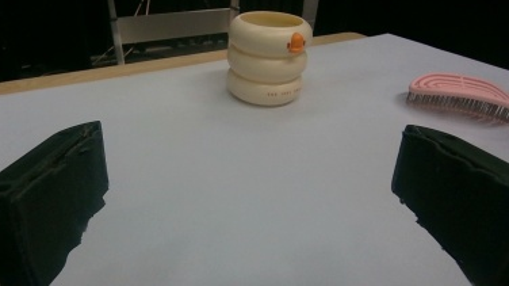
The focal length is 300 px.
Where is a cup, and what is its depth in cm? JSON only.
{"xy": [268, 58], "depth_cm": 34.1}
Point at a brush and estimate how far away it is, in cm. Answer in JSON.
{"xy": [459, 92], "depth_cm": 36.2}
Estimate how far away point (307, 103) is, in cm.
38.9
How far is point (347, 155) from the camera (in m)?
0.299
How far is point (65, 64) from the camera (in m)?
1.668
